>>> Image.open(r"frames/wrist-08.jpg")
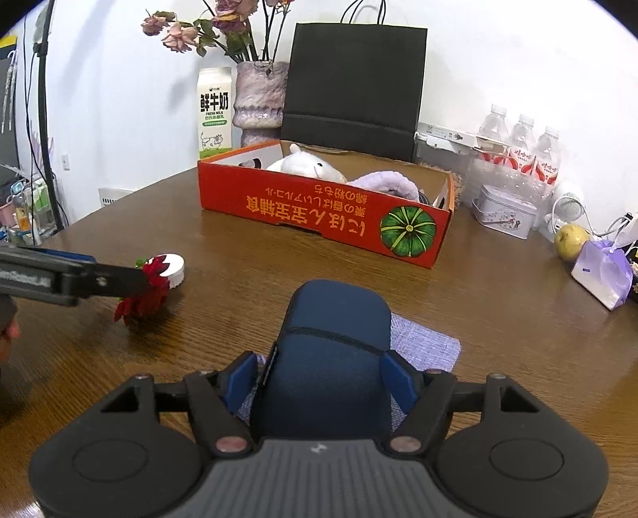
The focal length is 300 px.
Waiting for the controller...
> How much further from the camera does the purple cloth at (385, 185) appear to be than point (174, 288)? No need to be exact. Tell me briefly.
6 cm, approximately.
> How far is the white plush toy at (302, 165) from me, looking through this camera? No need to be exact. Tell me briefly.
The white plush toy at (302, 165) sits about 31 cm away.
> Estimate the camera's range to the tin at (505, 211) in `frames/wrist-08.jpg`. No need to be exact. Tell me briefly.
42 cm.
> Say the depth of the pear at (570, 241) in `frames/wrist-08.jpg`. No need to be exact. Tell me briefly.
36 cm or so.
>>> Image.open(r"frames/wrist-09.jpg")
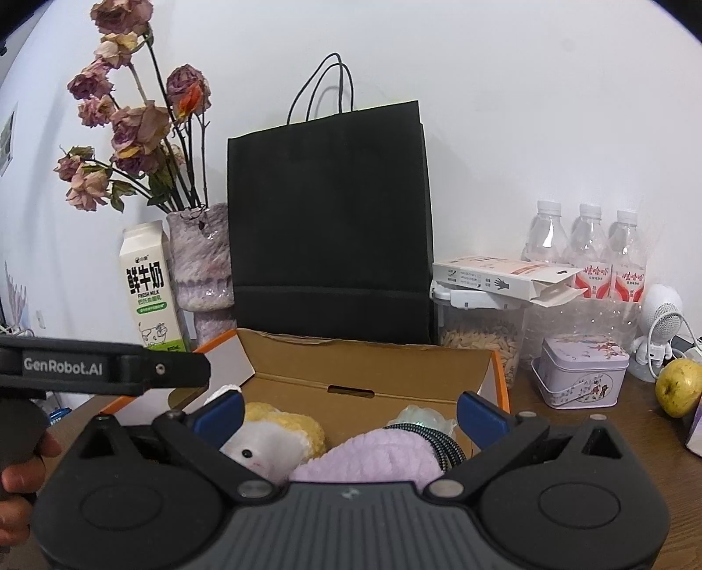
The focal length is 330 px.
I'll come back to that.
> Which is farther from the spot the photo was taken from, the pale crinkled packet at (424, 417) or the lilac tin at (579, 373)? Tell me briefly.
The lilac tin.
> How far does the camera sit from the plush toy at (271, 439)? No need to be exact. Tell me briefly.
That's 20 cm.
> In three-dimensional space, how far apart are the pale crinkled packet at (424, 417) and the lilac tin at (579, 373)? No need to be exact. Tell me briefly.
It's about 20 cm.
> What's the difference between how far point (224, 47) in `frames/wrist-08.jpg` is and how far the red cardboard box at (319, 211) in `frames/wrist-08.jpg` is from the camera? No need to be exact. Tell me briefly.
About 11 cm further away.
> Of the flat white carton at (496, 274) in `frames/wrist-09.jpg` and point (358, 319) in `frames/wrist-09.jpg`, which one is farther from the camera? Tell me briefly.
My answer is point (358, 319) in `frames/wrist-09.jpg`.
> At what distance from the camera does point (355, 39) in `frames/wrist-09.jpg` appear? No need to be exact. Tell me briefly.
Close to 35 cm.
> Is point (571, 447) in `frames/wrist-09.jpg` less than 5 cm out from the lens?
No.
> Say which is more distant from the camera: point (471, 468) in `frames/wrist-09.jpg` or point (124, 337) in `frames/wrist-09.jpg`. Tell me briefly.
The more distant is point (124, 337) in `frames/wrist-09.jpg`.
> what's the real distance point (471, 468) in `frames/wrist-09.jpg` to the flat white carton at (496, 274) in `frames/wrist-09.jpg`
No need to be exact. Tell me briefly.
Estimated: 27 cm.
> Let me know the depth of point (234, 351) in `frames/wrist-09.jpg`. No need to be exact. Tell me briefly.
Its depth is about 41 cm.
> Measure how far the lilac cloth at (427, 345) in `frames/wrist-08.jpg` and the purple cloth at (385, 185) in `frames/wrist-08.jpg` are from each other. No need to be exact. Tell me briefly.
Roughly 18 cm in a straight line.
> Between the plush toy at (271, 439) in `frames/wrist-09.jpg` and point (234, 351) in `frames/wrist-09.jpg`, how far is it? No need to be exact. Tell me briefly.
The distance is about 24 cm.
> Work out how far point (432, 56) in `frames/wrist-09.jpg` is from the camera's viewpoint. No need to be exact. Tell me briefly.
Close to 34 cm.
